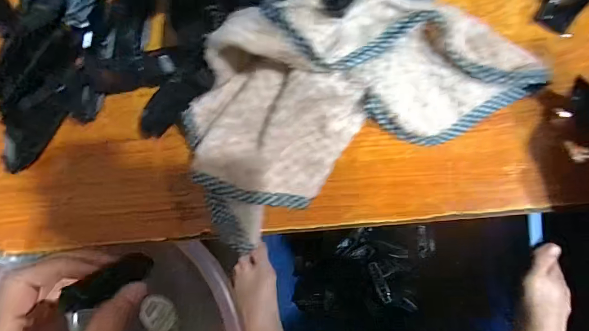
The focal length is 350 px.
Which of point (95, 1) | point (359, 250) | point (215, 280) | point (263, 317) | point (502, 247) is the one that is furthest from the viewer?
point (359, 250)

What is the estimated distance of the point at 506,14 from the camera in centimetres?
19.1

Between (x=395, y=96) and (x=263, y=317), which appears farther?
(x=263, y=317)

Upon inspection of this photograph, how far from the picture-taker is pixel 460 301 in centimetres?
54.5

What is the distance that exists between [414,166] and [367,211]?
39 millimetres

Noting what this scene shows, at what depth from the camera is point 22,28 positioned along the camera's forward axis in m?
0.242

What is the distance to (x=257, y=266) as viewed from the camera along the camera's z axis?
504mm

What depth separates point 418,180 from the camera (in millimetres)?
199

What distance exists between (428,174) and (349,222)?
0.182 ft

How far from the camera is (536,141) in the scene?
0.626ft

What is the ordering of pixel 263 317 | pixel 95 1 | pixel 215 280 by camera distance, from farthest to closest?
pixel 263 317 > pixel 215 280 > pixel 95 1

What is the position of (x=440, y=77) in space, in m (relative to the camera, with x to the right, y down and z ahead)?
(0.085, -0.051, 0.196)

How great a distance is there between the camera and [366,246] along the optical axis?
636 millimetres

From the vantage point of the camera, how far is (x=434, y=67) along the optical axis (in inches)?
7.79

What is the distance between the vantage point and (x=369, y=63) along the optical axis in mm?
190

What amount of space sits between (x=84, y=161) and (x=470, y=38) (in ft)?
0.858

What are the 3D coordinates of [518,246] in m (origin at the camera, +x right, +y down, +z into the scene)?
(0.350, 0.127, 0.509)

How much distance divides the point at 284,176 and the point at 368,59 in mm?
84

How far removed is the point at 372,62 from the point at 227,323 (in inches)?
13.69

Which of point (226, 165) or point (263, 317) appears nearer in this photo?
point (226, 165)

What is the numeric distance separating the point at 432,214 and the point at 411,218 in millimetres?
12

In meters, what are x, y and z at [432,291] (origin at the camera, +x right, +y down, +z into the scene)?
(0.242, 0.220, 0.578)

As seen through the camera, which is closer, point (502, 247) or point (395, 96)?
point (395, 96)
